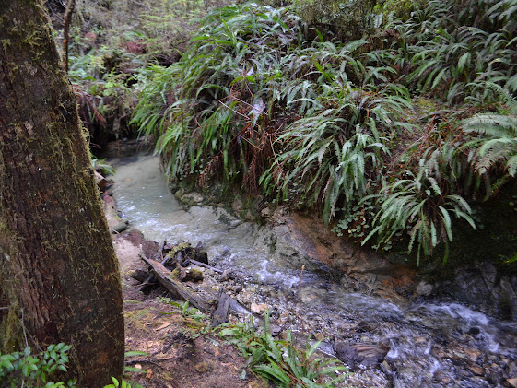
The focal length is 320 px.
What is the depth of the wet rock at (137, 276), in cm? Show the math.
Edge pixels: (129, 270), (146, 279)
Real span ≈ 19.6 cm
Apparent span = sqrt((146 - 129)^2 + (279 - 270)^2) = 19 px
Depth = focal length * real span / apparent span = 320 * 19.6 / 19 = 330.1 cm
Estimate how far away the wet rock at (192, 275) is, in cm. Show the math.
Edge pixels: (182, 274), (203, 276)
Real span ≈ 24.2 cm
Apparent span = sqrt((203 - 182)^2 + (276 - 274)^2) = 21 px
Depth = focal length * real span / apparent span = 320 * 24.2 / 21 = 368.8 cm
